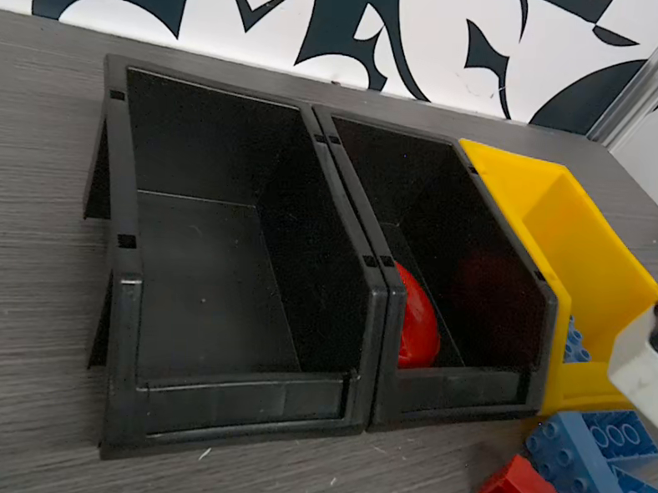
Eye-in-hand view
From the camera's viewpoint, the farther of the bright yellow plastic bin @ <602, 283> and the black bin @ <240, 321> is the bright yellow plastic bin.
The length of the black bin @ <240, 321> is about 18.8 cm.
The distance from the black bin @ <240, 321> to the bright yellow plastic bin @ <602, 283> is 27.5 cm.
